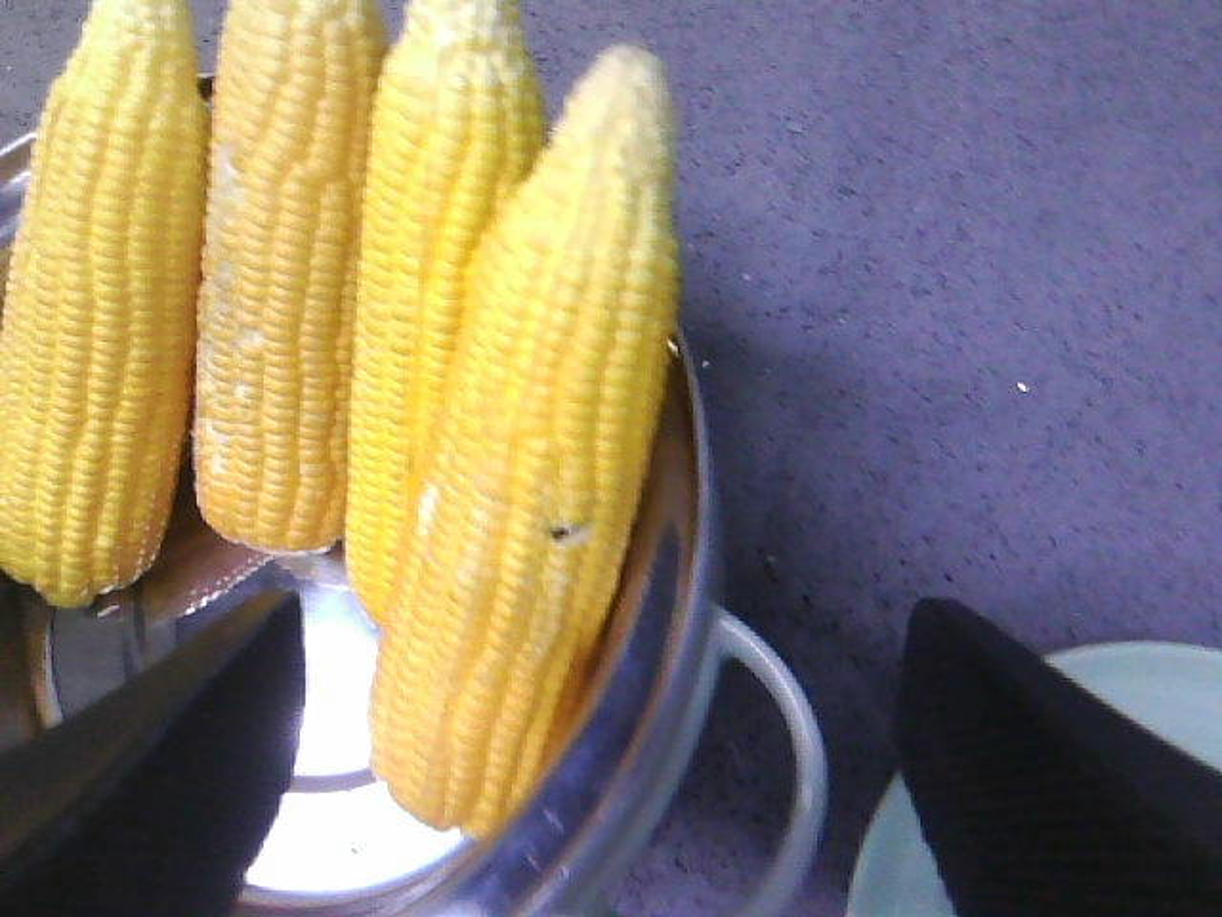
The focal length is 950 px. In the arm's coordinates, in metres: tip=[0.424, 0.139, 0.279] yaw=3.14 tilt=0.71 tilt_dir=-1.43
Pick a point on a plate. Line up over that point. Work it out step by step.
Plate: pixel (1165, 682)
Spot straight below the gripper: (650, 704)
Gap right in the picture ≈ 0.150 m
Gap up in the picture ≈ 0.013 m
Picture right, in the arm's axes = (cos(yaw), sin(yaw)) = (cos(3.14), sin(3.14)) = (-1.000, 0.002)
Picture up, in the arm's axes = (-sin(yaw), cos(yaw)) = (-0.002, -1.000)
Move = gap right × picture right + gap up × picture up = 0.150 × (-1.000, 0.002) + 0.013 × (-0.002, -1.000) = (-0.150, -0.013) m
Goal = tip + move = (0.424, 0.139) + (-0.150, -0.013) = (0.274, 0.126) m
Distance to move = √((-0.150)² + (-0.013)²) = 0.151 m
Lined up before moving (within 0.02 m)? 0.151 ≥ 0.02, so no
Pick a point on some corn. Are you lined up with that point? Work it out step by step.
Corn: pixel (524, 488)
Spot straight below the gripper: (650, 704)
Gap right in the picture ≈ -0.025 m
Gap up in the picture ≈ 0.042 m
Picture right, in the arm's axes = (cos(yaw), sin(yaw)) = (cos(3.14), sin(3.14)) = (-1.000, 0.002)
Picture up, in the arm's axes = (-sin(yaw), cos(yaw)) = (-0.002, -1.000)
Move = gap right × picture right + gap up × picture up = -0.025 × (-1.000, 0.002) + 0.042 × (-0.002, -1.000) = (0.025, -0.042) m
Goal = tip + move = (0.424, 0.139) + (0.025, -0.042) = (0.449, 0.097) m
Distance to move = √(0.025² + (-0.042)²) = 0.049 m
Lined up (within 0.02 m)? 0.049 ≥ 0.02, so no
